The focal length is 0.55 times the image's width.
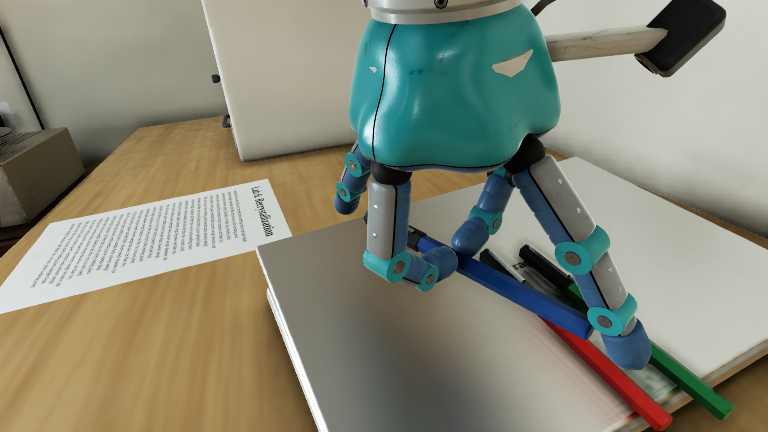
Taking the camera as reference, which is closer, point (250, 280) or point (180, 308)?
point (180, 308)

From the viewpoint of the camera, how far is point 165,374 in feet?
0.958

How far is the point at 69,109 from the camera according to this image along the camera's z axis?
1045 millimetres

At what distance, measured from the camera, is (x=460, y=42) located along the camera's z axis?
5.32 inches

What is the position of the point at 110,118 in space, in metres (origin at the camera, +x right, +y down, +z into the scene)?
(-0.682, -0.243, 1.076)

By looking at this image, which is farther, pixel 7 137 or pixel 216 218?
pixel 7 137

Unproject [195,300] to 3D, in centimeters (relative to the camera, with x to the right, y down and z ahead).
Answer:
(-16.1, 7.2, 36.9)

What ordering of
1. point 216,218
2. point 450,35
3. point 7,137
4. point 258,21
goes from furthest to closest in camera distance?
point 7,137 > point 258,21 > point 216,218 > point 450,35

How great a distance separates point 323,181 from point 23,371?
14.91 inches

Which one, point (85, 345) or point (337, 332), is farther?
point (85, 345)

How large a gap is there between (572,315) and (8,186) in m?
0.892

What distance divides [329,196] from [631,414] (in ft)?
1.351

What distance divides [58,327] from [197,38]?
0.904 meters

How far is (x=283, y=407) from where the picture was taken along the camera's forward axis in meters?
0.258

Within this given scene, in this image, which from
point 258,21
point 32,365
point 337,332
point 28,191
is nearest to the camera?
point 337,332

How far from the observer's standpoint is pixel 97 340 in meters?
0.332

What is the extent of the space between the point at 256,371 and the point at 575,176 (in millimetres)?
323

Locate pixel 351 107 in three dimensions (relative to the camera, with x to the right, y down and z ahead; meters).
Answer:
(-0.013, -0.044, 0.175)

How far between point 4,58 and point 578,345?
4.213 ft

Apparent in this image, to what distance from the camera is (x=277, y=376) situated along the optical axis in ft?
0.922

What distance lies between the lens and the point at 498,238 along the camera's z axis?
32.8 centimetres

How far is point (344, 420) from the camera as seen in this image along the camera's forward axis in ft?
0.684

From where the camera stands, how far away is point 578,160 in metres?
0.435
